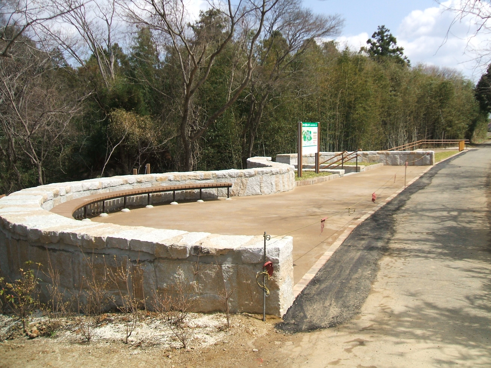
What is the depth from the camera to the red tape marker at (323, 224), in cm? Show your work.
Edge pixels: (326, 217), (321, 233)
Actual size across the view ≈ 24.2 cm
Apparent size = √((326 - 321)² + (233 - 217)²) = 17 px
Focal length ≈ 420 px
Depth = focal length · actual size / apparent size = 420 · 24.2 / 17 = 597.9 cm
